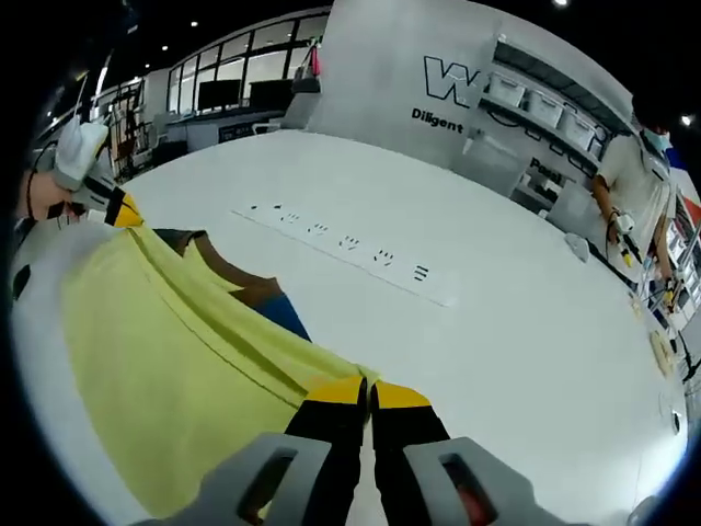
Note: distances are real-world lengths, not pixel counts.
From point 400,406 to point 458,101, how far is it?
8.045ft

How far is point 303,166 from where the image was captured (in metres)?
0.43

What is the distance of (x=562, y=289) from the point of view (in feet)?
0.93

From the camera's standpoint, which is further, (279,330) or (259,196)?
(259,196)

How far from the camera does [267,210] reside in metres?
0.27

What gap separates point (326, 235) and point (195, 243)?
0.488 feet

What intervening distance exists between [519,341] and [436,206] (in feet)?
0.91

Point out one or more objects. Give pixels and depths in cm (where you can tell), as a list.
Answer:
- garment (176, 351): 11.5 cm
- template (263, 301): 16.6 cm
- person (634, 186)

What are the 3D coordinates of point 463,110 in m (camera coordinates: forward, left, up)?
(1.639, -0.950, 1.573)

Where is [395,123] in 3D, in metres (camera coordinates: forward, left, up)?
(1.966, -0.322, 1.538)

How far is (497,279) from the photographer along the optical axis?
0.846ft

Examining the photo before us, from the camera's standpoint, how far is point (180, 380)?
0.332ft

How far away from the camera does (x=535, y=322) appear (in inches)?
8.36

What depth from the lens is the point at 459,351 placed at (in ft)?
0.56

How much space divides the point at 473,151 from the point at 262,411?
5.744 feet

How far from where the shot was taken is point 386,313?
0.19 metres

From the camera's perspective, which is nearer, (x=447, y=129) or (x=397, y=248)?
(x=397, y=248)

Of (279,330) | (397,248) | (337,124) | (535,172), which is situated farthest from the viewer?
(337,124)
